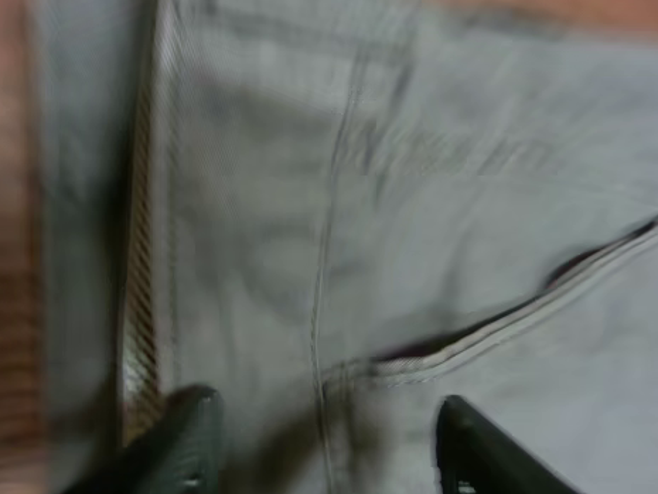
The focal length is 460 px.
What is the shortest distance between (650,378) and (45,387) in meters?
0.252

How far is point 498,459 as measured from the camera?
65mm

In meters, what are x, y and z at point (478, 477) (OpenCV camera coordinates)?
(0.023, 0.036, 0.070)

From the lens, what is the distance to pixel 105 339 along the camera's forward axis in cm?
12.3

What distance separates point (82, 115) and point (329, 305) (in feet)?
0.299

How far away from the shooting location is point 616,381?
0.686 feet

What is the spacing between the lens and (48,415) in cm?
11.7

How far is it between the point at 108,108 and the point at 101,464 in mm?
96

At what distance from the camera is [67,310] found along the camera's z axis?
12.0 centimetres

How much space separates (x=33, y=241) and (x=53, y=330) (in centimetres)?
2.4

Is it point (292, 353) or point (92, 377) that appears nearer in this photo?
point (92, 377)

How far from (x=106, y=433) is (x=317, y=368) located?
0.063 metres

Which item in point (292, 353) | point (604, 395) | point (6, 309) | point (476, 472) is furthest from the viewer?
point (604, 395)

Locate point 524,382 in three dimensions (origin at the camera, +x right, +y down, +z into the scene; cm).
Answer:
(7.9, 5.5, 18.5)

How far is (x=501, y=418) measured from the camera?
179mm

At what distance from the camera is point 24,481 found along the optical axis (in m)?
0.114

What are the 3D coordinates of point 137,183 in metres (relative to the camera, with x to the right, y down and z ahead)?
(-0.053, -0.018, 0.128)

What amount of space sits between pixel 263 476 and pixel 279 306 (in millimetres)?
52

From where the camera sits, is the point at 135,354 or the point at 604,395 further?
the point at 604,395

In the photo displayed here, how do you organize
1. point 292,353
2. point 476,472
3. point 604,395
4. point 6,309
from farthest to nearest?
point 604,395 → point 292,353 → point 6,309 → point 476,472

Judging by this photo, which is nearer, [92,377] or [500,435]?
[500,435]

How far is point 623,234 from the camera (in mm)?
219

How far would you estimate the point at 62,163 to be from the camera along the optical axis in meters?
0.123
